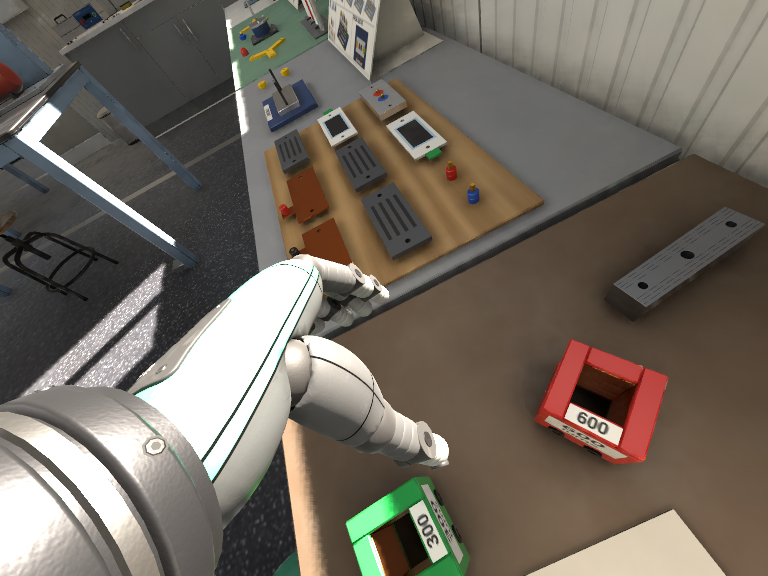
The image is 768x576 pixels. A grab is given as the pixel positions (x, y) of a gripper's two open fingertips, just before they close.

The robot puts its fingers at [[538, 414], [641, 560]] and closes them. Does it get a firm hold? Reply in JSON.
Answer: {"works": false, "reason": "finger_hits_object"}

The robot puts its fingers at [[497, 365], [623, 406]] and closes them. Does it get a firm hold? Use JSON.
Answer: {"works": false, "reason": "finger_hits_object"}

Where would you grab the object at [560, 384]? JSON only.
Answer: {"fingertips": [[535, 376], [659, 434]]}

